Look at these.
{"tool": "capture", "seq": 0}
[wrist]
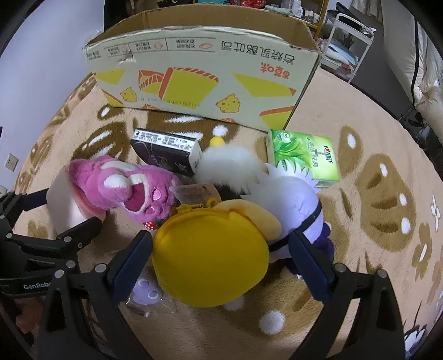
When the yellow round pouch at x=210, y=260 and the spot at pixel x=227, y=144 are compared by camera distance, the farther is the spot at pixel x=227, y=144.
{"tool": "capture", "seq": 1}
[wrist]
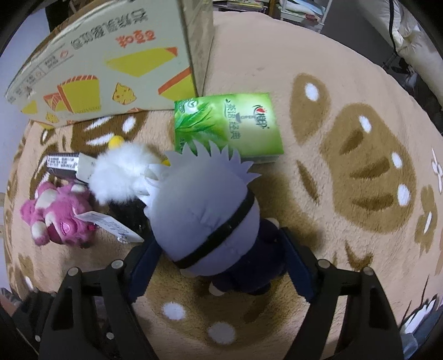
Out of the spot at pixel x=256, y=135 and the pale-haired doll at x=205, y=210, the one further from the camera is the spot at pixel x=256, y=135.
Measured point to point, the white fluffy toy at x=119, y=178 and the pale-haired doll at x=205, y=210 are 62 millimetres apart.
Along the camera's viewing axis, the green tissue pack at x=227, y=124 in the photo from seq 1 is 110 millimetres out.
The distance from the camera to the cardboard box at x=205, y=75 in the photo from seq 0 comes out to 130 millimetres.
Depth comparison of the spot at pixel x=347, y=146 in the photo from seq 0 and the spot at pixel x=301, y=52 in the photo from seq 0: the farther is the spot at pixel x=347, y=146 in the photo from seq 0.
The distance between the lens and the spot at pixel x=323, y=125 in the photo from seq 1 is 137 millimetres.
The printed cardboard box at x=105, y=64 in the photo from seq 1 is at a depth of 75 millimetres.
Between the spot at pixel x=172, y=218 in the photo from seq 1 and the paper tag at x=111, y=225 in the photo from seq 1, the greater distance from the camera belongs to the paper tag at x=111, y=225 in the photo from seq 1.
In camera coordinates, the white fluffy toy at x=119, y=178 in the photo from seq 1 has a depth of 96 millimetres.
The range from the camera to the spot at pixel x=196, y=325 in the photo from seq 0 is 123 millimetres.
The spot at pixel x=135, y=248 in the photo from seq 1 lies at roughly 82 millimetres from the camera.
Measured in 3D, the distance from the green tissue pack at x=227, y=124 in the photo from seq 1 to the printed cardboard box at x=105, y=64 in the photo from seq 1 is 100 millimetres.
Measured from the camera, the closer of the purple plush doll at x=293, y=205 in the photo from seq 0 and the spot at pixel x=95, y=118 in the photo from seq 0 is the purple plush doll at x=293, y=205 in the photo from seq 0.
